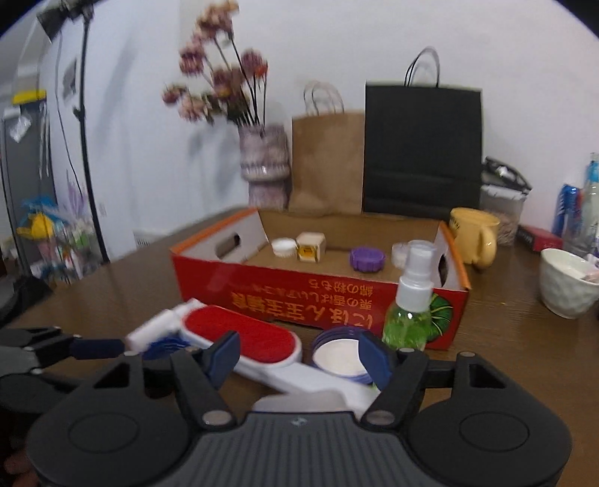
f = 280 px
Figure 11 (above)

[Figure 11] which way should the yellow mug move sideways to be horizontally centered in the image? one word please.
left
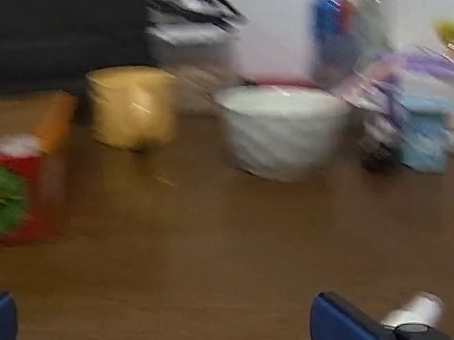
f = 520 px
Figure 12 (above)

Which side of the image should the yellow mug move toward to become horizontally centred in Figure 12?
right
